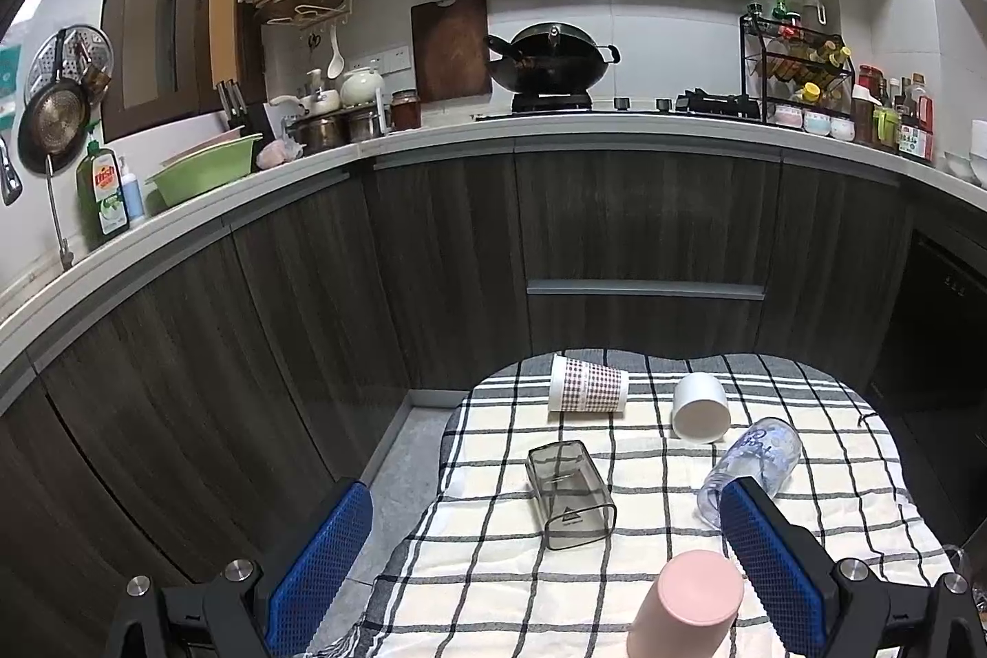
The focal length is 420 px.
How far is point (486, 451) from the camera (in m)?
0.48
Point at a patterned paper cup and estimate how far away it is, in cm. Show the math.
Position in the image: (588, 385)
Endpoints: (550, 383), (628, 390)
Span in pixels = sqrt((628 - 550)**2 + (390 - 383)**2) = 78 px
True span ~ 9.4 cm
Distance from the camera = focal length * true span / span in pixels = 420 * 9.4 / 78 = 50.6 cm
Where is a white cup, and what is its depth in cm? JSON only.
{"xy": [701, 407], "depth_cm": 44.4}
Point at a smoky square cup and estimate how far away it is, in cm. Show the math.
Position in the image: (570, 495)
Endpoints: (535, 502), (607, 486)
Span in pixels = sqrt((607 - 535)**2 + (502 - 486)**2) = 74 px
True span ~ 6.5 cm
Distance from the camera = focal length * true span / span in pixels = 420 * 6.5 / 74 = 36.9 cm
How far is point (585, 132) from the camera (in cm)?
77.4
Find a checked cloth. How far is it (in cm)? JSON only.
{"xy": [481, 651], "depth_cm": 28.5}
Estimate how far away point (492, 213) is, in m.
0.92
